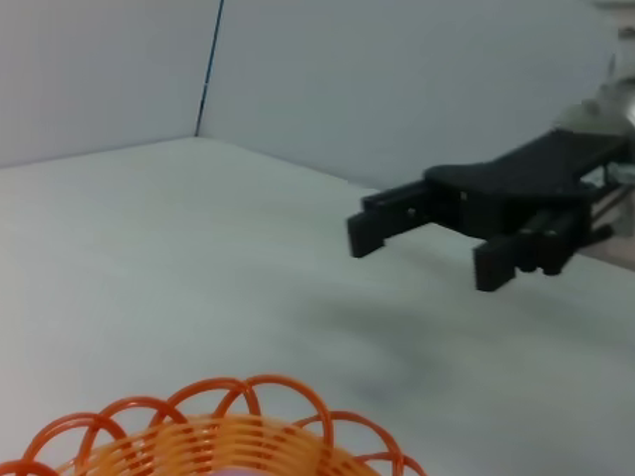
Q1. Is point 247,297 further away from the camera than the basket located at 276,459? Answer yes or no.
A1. yes

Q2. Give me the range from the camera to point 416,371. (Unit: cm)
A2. about 45.6 centimetres

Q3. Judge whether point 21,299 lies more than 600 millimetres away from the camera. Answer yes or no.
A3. no

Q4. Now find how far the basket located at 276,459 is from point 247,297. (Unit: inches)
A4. about 7.7 inches

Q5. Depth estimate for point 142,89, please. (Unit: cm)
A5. about 74.8 centimetres

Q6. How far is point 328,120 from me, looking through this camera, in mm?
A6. about 836 millimetres

